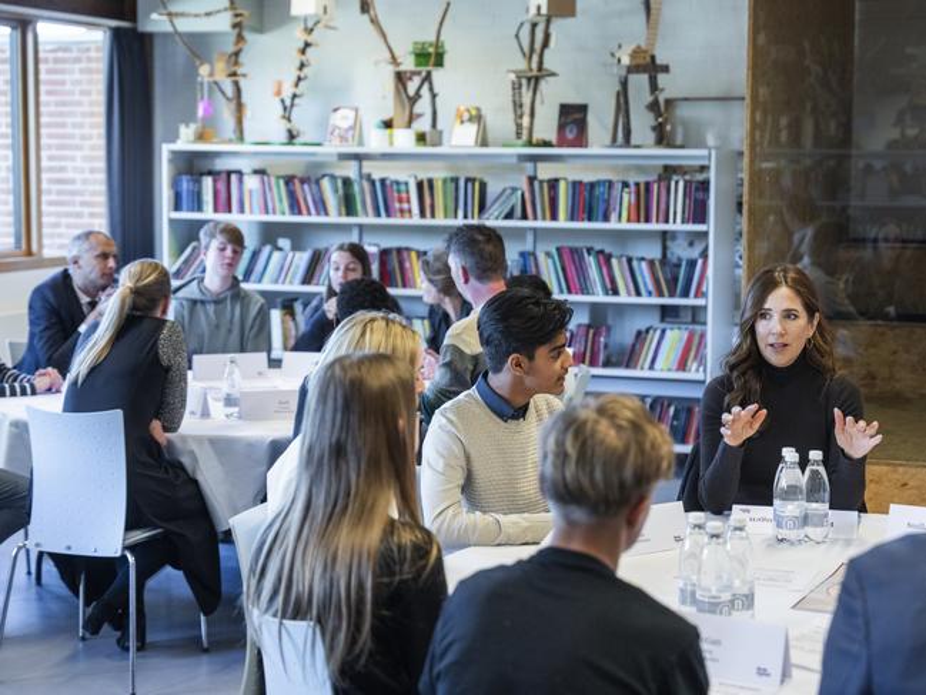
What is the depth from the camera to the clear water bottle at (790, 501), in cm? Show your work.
Opposite edges: (790, 447), (788, 543)
Real span parallel to the image plane ~ 22.9 cm
Span in pixels = sqrt((790 - 788)**2 + (543 - 447)**2) = 96 px
Focal length ~ 1380 px
Depth = focal length * real span / span in pixels = 1380 * 22.9 / 96 = 329.2 cm
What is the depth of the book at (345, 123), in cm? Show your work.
Opposite edges: (343, 106), (343, 146)
Real span parallel to the image plane ~ 24.1 cm
Span in pixels = 146 - 106 = 40 px
Depth = focal length * real span / span in pixels = 1380 * 24.1 / 40 = 831.5 cm
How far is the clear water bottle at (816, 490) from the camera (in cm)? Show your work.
Opposite edges: (816, 449), (817, 542)
Real span parallel to the image plane ~ 22.6 cm
Span in pixels = sqrt((817 - 816)**2 + (542 - 449)**2) = 93 px
Depth = focal length * real span / span in pixels = 1380 * 22.6 / 93 = 335.4 cm
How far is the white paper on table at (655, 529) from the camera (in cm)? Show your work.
Opposite edges: (626, 554), (681, 502)
Real span parallel to the image plane ~ 17.5 cm
Span in pixels = sqrt((681 - 626)**2 + (554 - 502)**2) = 76 px
Depth = focal length * real span / span in pixels = 1380 * 17.5 / 76 = 317.8 cm
